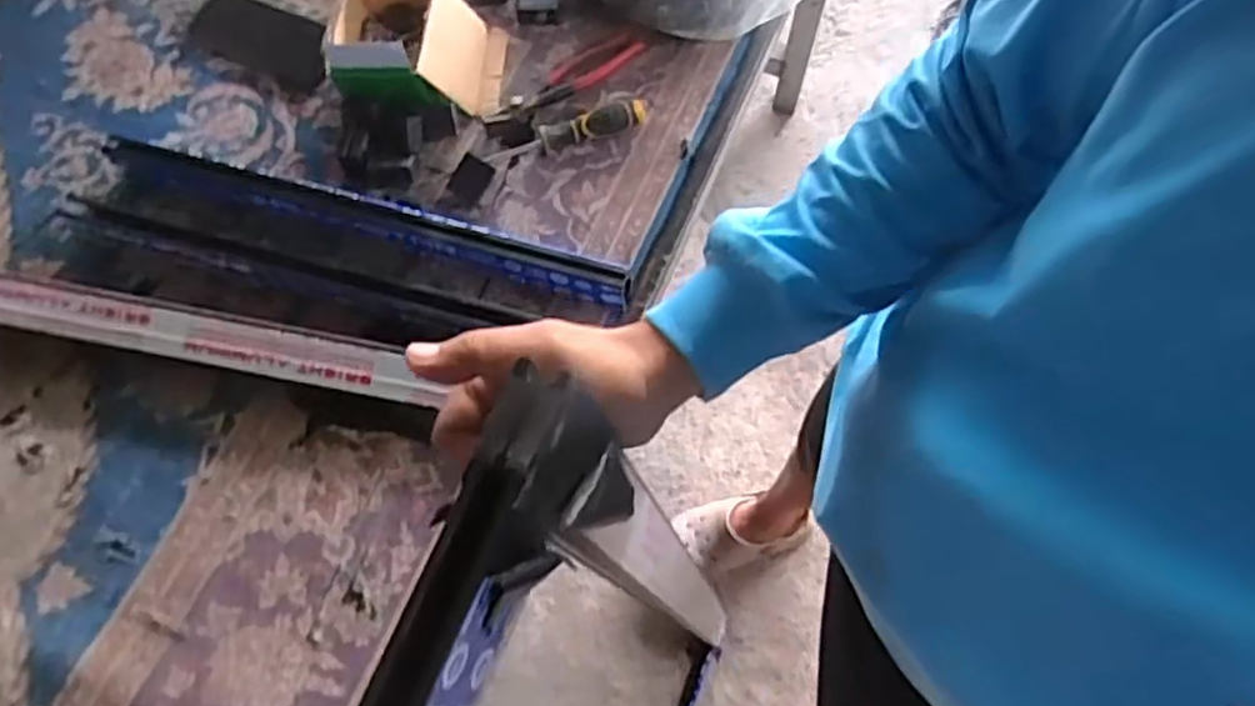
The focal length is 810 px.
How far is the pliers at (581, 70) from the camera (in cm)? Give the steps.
Opposite edges: (518, 114), (635, 36)
Real span parallel to the image plane ~ 14.9 cm
Apparent span = sqrt((635 - 518)**2 + (114 - 36)**2) = 141 px
Depth = focal length * real span / apparent span = 810 * 14.9 / 141 = 85.6 cm
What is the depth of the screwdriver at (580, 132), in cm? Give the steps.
Opposite edges: (496, 157), (648, 102)
Real span parallel to the image plane ~ 16.3 cm
Apparent span = sqrt((648 - 496)**2 + (157 - 102)**2) = 162 px
Depth = focal length * real span / apparent span = 810 * 16.3 / 162 = 81.5 cm
